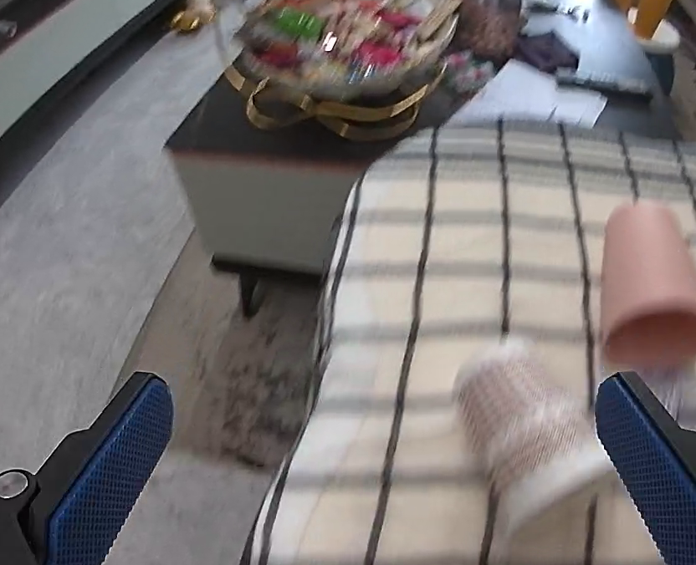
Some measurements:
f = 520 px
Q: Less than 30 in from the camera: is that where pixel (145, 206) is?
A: No.
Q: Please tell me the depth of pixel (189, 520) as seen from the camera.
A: 28.3 in.
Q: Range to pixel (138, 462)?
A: 3.7 in.
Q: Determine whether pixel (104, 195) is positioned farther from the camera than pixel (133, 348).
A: Yes.
